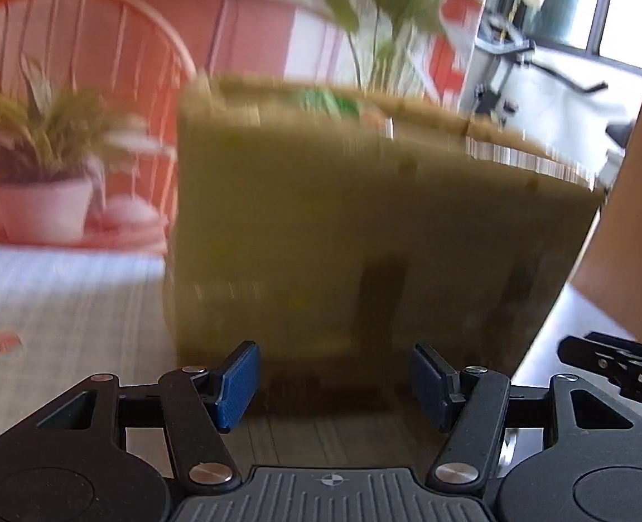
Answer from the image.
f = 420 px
Tell me how far it is between the surface at (297, 391) and the surface at (114, 213).
about 38.4 centimetres
Depth reading at the surface at (287, 139)?
about 18.5 centimetres
Looking at this photo, what's the depth of the surface at (286, 408)?
about 29.1 centimetres
From this vantage point, how far off is the surface at (353, 370)?
about 27.9 centimetres
In terms of depth, which comes first from the camera: the surface at (297, 391) or the surface at (637, 286)?
the surface at (297, 391)
which is nearer, the surface at (602, 350) or the surface at (114, 213)
the surface at (602, 350)
Distance of the surface at (287, 139) relative to the surface at (637, 286)?
about 62.4 centimetres
